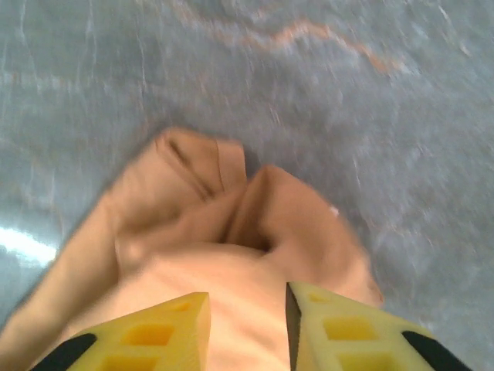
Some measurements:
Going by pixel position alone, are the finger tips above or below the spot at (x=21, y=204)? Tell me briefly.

In the frame, the finger tips are below the spot at (x=21, y=204).

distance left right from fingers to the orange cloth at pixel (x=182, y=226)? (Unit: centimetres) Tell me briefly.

Just about 3.3 centimetres to the left.

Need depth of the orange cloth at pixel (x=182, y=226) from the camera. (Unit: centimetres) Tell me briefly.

15.3 centimetres, roughly.

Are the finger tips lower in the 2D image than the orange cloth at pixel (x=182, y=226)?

Yes.

